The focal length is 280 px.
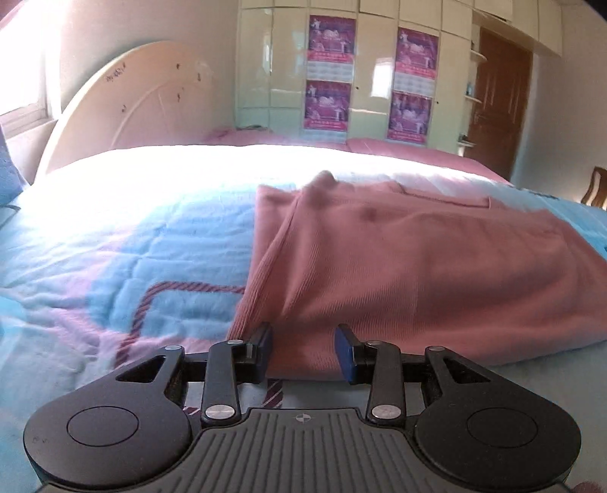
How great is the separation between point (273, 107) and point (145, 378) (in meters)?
2.52

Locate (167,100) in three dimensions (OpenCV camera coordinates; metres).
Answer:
(-0.597, -0.734, 1.006)

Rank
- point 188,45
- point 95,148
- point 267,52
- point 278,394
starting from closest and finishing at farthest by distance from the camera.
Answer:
point 278,394, point 95,148, point 188,45, point 267,52

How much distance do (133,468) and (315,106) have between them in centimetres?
256.0

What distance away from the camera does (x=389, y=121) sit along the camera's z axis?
7.339ft

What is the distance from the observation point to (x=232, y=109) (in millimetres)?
2050

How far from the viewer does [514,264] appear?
0.708 ft

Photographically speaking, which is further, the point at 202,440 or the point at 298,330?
the point at 298,330

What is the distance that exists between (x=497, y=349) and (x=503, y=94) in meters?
3.67

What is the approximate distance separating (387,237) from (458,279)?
0.08 metres

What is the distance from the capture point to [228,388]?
0.07 metres

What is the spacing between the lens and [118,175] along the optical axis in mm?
395

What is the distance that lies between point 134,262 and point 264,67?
240.0 centimetres

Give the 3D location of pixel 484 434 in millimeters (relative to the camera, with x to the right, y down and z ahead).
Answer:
(42, 39, 47)

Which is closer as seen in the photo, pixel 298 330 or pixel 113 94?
pixel 298 330

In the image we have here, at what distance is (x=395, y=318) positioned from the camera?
0.18m

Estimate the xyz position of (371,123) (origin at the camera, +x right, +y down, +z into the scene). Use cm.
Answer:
(61.3, -126.7, 225.4)

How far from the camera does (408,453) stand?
0.05 meters

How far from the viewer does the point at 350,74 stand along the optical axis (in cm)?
199.4

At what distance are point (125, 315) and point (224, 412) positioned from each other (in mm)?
158

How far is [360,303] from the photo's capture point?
0.607 ft

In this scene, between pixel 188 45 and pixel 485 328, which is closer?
pixel 485 328

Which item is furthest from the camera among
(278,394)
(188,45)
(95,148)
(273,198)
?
(188,45)
